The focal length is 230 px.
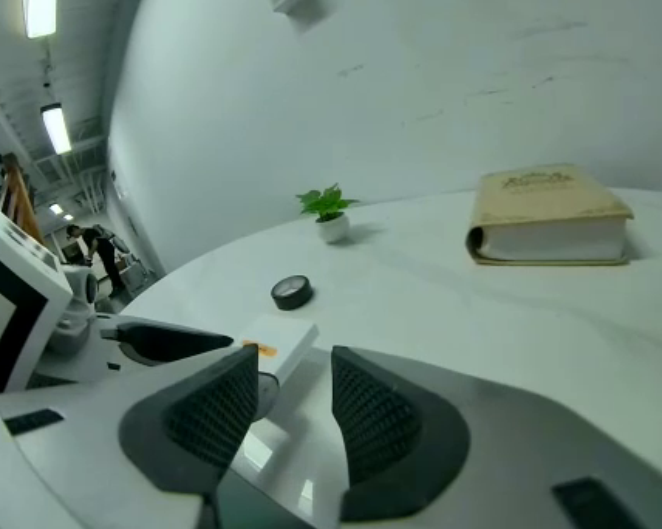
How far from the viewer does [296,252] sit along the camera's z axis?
437 mm

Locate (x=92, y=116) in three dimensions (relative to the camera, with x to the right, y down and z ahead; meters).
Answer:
(-3.220, -1.944, 1.796)

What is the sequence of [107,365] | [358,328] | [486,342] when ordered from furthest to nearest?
[358,328] > [486,342] > [107,365]

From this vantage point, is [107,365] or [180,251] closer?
[107,365]

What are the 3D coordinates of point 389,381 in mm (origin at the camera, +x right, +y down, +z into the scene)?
(20, 40, 77)

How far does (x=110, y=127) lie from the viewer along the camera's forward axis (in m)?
1.747

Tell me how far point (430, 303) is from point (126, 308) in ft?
1.972

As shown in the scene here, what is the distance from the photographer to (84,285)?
0.294ft

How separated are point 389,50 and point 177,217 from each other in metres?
1.707

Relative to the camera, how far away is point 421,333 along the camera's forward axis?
0.610 feet

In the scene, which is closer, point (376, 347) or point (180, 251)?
point (376, 347)

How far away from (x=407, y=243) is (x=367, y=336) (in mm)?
180

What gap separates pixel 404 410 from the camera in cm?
6.7

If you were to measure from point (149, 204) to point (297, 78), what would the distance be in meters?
2.176

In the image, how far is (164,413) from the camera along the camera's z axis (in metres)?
0.052

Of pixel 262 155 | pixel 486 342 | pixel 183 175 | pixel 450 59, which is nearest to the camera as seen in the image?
pixel 486 342

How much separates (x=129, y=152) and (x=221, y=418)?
2709 millimetres

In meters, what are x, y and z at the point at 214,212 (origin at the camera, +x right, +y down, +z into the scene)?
(-0.607, -0.264, 1.098)

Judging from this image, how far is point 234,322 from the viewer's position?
0.898 feet

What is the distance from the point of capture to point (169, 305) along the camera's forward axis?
37.2 cm

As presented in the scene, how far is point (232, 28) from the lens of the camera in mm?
478

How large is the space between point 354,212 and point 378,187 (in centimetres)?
8.4

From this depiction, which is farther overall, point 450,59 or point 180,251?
point 180,251
